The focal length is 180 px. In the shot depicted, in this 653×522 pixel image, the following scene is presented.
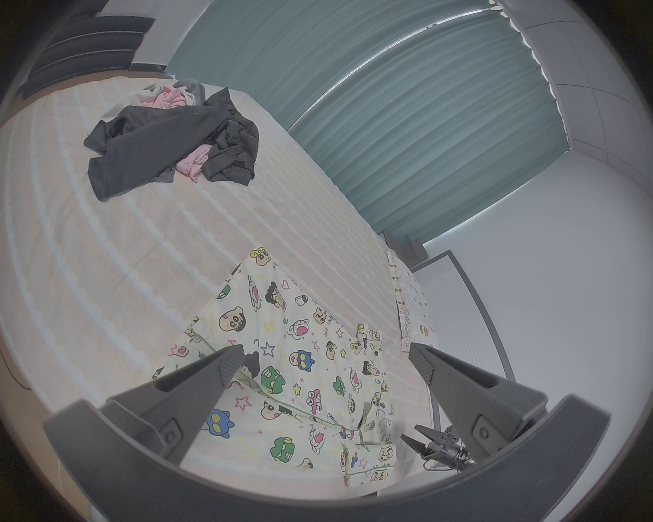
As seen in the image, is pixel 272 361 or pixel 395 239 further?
pixel 395 239

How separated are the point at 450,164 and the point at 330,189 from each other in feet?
3.714

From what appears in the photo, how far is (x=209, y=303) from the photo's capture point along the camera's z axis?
246mm

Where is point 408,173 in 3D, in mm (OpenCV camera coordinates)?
(726, -767, 1347)

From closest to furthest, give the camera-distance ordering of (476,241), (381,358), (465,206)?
(381,358)
(476,241)
(465,206)

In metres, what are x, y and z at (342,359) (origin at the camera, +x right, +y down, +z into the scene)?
(0.045, 0.252, 0.418)

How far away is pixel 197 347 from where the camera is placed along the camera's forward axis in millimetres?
199

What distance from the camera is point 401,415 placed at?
1.526 ft

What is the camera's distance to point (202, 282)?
258 millimetres

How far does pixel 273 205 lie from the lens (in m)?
0.516

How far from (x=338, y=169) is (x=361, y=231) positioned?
70.4 cm

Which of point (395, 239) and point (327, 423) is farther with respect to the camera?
point (395, 239)

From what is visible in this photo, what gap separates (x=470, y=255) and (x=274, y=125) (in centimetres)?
175.9

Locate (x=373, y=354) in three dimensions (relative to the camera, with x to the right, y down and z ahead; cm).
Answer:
(15.0, 29.3, 50.5)

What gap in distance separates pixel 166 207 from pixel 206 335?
0.807 feet

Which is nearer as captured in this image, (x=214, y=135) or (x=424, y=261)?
(x=214, y=135)

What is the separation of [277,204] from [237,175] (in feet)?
0.499

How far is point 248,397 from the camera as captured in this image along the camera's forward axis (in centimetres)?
20.8

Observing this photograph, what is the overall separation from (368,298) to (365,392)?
1.213 feet

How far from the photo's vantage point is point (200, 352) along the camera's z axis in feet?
0.645

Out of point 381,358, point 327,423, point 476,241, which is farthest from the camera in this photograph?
point 476,241

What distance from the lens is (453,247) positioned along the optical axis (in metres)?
1.396

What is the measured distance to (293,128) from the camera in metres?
1.246
